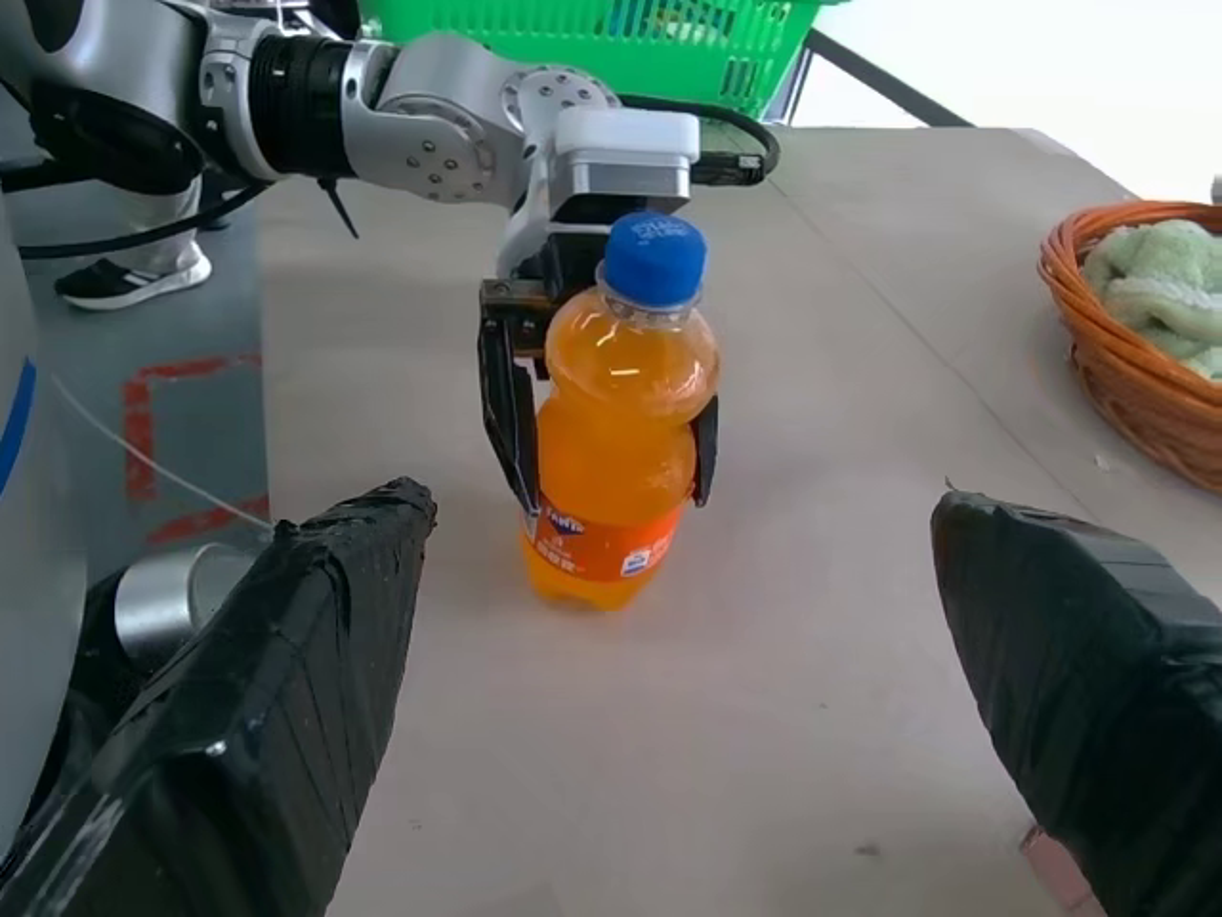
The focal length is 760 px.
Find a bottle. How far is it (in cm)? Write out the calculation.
Location: (631, 352)
Edges: (548, 396), (688, 422)
Apparent span = √((688 - 548)² + (422 - 396)²) = 142 px
True span ≈ 4.4 cm
Depth = focal length × true span / apparent span = 760 × 4.4 / 142 = 23.5 cm
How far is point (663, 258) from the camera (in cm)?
19.8
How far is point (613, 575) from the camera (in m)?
0.266
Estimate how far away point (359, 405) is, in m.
0.359
